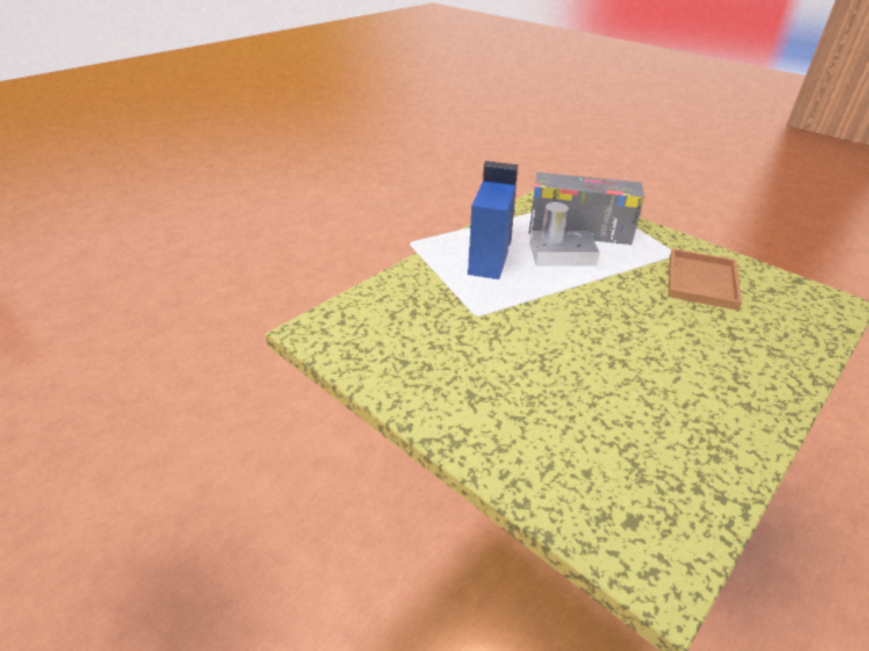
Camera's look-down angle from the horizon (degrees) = 38
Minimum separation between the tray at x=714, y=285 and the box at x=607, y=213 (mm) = 68
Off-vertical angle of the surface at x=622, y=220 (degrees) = 0
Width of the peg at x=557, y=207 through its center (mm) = 38
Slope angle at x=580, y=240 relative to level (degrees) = 5
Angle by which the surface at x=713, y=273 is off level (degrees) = 0
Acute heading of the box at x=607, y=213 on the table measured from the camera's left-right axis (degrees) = 11
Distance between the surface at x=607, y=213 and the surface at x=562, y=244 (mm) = 109
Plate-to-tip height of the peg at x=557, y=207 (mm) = 60
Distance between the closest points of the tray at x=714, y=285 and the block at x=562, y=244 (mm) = 120
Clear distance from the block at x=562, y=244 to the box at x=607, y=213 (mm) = 12
